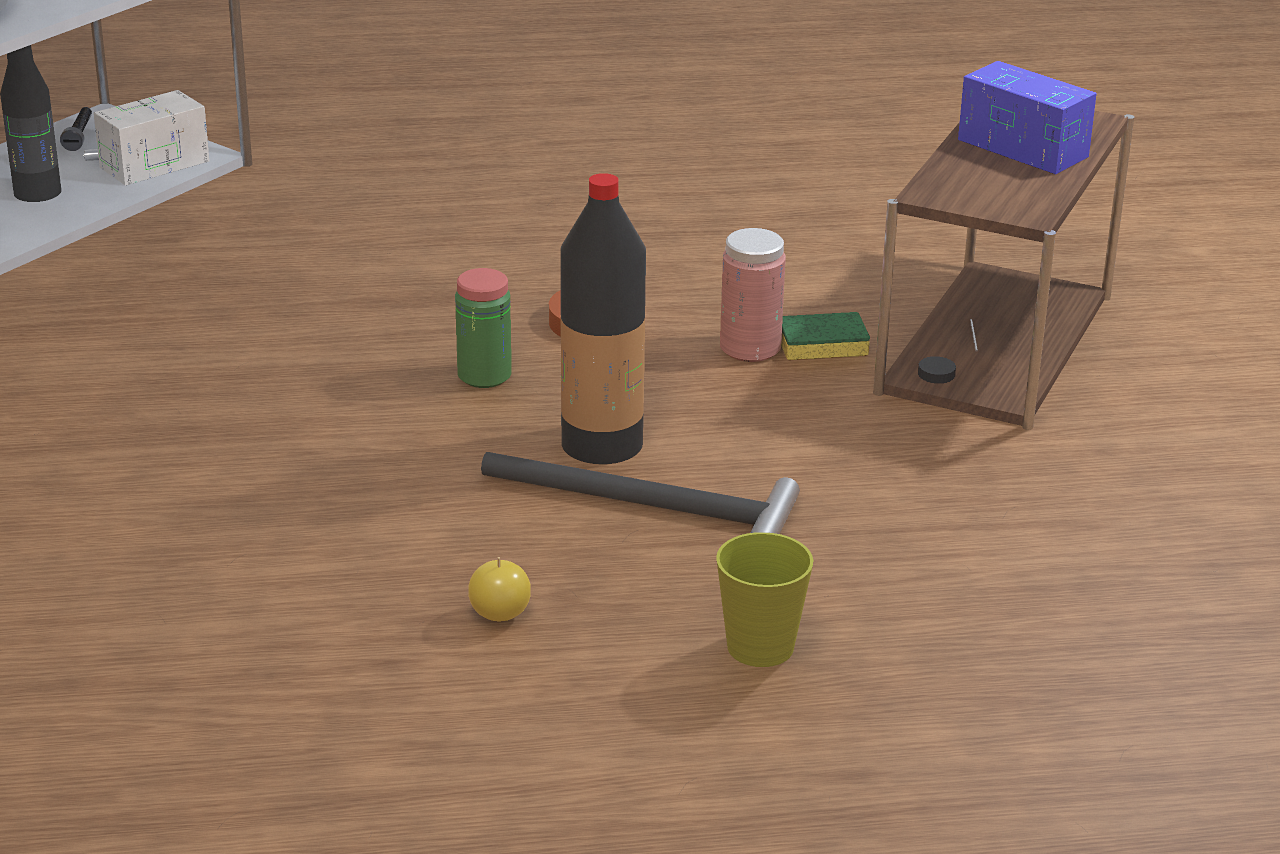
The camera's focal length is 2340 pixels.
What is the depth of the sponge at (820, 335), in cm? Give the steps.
Actual span ≈ 10.0 cm
Opposite edges: (782, 338), (867, 333)
Span in the image = sqrt((867 - 782)^2 + (338 - 333)^2) = 85 px
Distance = focal length * actual span / span in the image = 2340 * 10.0 / 85 = 275.3 cm
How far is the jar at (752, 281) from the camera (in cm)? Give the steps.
Actual span ≈ 15.2 cm
Opposite edges: (749, 361), (755, 228)
Span in the image = sqrt((755 - 749)^2 + (361 - 228)^2) = 133 px
Distance = focal length * actual span / span in the image = 2340 * 15.2 / 133 = 267.4 cm
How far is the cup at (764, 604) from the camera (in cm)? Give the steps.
Actual span ≈ 12.5 cm
Opposite edges: (764, 532), (764, 666)
Span in the image = 666 - 532 = 134 px
Distance = focal length * actual span / span in the image = 2340 * 12.5 / 134 = 218.3 cm
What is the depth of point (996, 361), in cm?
265.9
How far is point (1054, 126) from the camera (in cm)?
253.8
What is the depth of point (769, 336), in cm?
266.0
